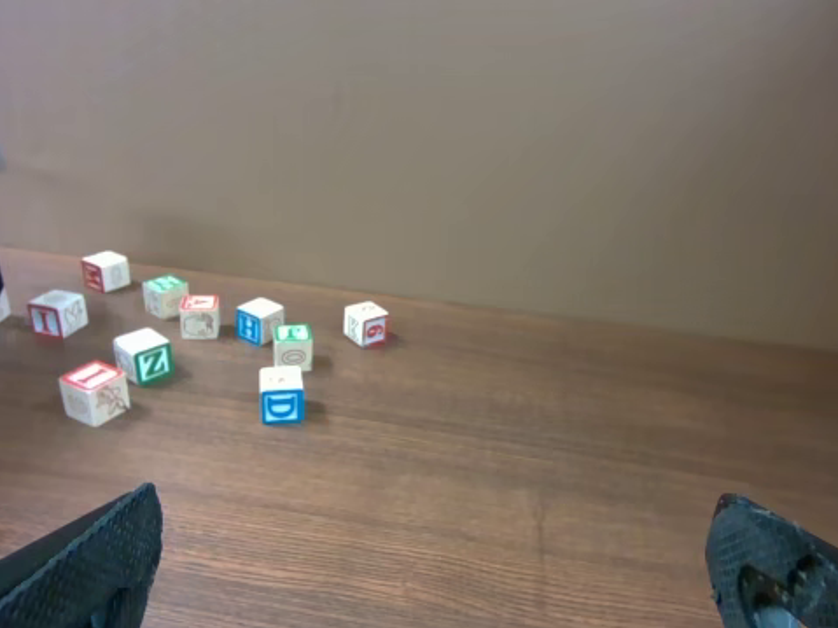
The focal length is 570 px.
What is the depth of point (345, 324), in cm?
52.0
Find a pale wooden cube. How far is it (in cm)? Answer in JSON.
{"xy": [104, 265], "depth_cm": 54.5}
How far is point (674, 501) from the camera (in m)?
0.371
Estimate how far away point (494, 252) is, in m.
0.606
